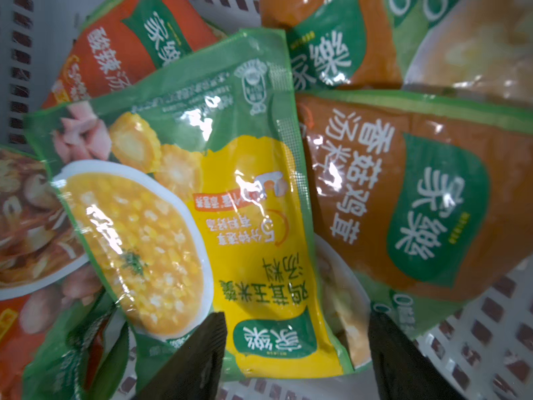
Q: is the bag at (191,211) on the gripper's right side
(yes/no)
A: no
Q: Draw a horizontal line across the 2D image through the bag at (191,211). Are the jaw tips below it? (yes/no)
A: yes
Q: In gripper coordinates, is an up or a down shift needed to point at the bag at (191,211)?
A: up
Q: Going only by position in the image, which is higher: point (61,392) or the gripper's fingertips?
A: the gripper's fingertips
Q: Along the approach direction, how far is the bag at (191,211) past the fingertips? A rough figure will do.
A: 0.02 meters
